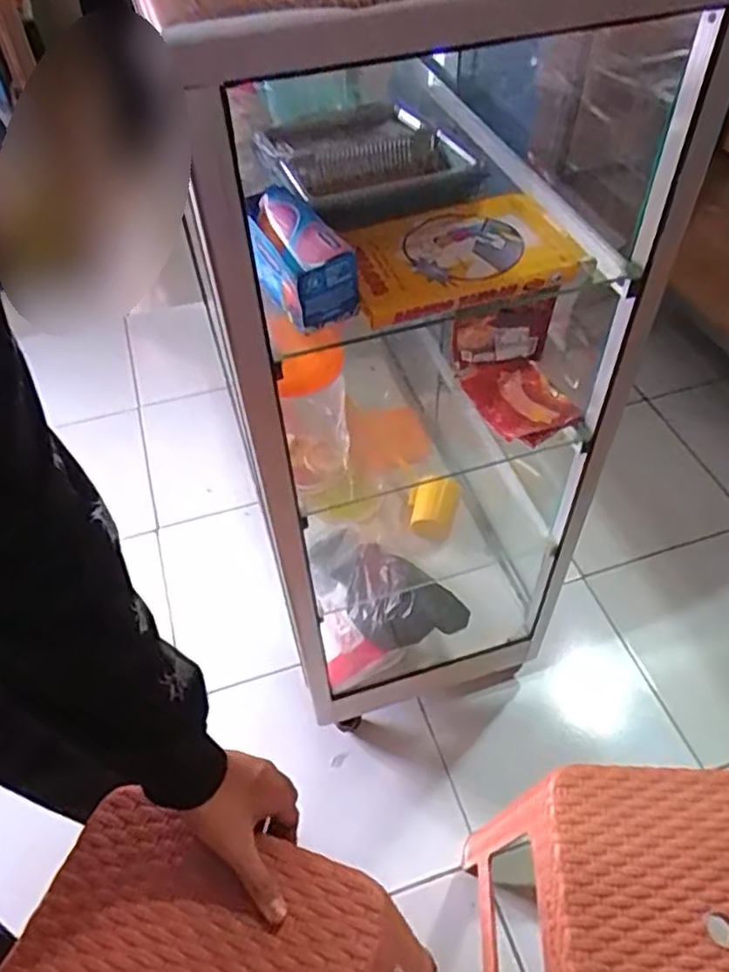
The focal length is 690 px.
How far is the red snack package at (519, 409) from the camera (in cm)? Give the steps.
Edge pixels: (477, 366), (547, 439)
Actual size: about 11.7 cm
Apparent size = sqrt((547 - 477)^2 + (439 - 366)^2) = 101 px
Distance = focal length * actual size / apparent size = 690 * 11.7 / 101 = 79.9 cm
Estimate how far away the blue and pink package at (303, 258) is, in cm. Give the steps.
Edge pixels: (247, 203), (357, 311)
Actual size: about 13.1 cm
Apparent size = sqrt((357 - 247)^2 + (311 - 203)^2) = 154 px
Distance = focal length * actual size / apparent size = 690 * 13.1 / 154 = 58.7 cm
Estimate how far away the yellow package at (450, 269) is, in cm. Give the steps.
Edge pixels: (360, 301), (582, 248)
Actual size: about 20.5 cm
Apparent size = sqrt((582 - 360)^2 + (301 - 248)^2) = 228 px
Distance = focal length * actual size / apparent size = 690 * 20.5 / 228 = 62.0 cm
